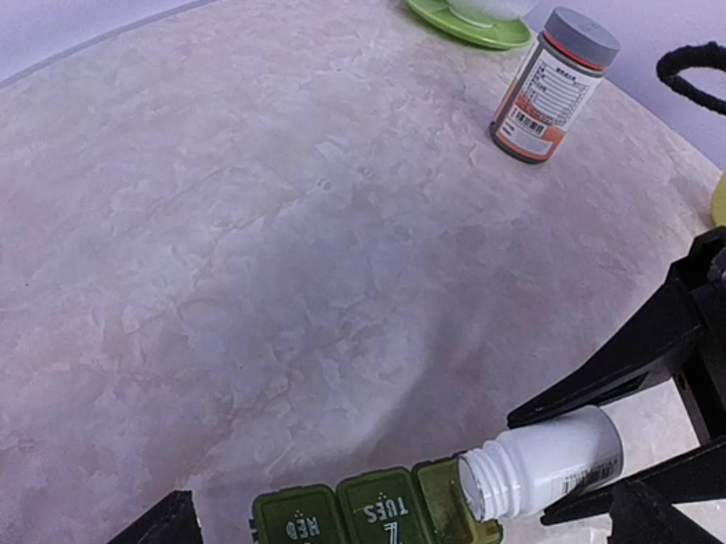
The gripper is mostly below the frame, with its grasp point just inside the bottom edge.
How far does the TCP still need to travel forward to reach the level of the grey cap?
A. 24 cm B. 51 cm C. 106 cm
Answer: A
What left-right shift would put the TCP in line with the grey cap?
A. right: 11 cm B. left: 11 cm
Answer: A
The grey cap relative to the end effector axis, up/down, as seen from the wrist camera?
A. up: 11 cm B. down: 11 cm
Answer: A
